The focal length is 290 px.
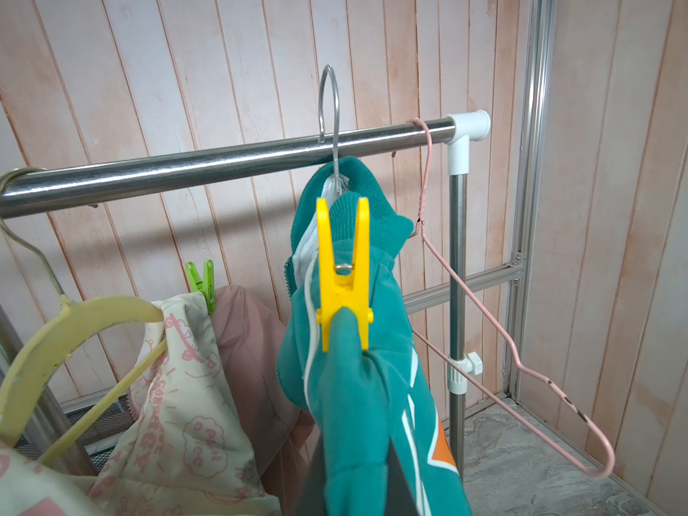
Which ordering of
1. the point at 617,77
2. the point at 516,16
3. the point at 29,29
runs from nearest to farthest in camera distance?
1. the point at 29,29
2. the point at 617,77
3. the point at 516,16

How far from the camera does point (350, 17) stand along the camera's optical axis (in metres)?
0.51

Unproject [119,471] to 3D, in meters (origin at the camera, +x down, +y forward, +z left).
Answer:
(0.144, 0.212, 0.160)

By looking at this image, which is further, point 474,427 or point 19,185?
point 474,427

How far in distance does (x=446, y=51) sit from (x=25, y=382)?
2.347 ft

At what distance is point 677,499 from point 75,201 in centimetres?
103.3

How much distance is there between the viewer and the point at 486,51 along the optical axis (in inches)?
23.47

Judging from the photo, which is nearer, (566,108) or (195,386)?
(195,386)

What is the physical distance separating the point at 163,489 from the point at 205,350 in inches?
3.95

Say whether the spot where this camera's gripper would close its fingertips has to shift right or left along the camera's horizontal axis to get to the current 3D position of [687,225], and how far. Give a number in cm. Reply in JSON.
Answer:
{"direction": "right", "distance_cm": 58.4}

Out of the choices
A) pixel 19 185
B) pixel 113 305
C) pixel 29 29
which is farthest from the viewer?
pixel 29 29

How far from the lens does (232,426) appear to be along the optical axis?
0.25 meters

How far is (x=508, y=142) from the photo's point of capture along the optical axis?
0.67 meters

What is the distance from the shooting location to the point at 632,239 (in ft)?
1.76

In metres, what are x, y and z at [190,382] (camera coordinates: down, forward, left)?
(0.094, 0.237, 0.123)

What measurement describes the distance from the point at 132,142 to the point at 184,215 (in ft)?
0.38

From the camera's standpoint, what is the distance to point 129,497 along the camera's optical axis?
0.20m

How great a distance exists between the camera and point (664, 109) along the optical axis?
469mm

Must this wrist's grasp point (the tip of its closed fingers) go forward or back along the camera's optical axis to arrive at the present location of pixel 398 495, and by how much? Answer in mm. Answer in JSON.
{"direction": "back", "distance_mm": 32}

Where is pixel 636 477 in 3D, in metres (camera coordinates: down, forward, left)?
(0.457, 0.598, -0.652)

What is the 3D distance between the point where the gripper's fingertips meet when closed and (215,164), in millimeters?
192

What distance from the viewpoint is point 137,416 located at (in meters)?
0.26

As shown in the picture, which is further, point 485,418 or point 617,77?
point 485,418

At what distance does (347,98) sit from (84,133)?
0.40 metres

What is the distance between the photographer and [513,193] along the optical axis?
710 millimetres

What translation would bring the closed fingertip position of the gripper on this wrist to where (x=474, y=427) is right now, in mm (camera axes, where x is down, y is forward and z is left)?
(368, 644, -340)

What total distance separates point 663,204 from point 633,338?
0.26m
